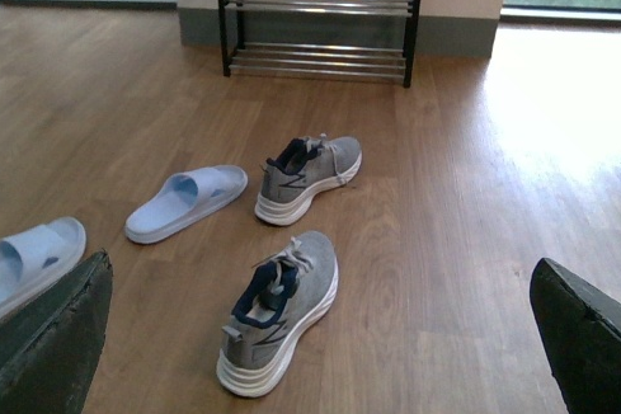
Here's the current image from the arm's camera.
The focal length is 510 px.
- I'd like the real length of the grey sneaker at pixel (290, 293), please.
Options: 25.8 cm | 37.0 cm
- 25.8 cm
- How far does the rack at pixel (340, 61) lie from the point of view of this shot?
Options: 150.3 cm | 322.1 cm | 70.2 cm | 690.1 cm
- 150.3 cm
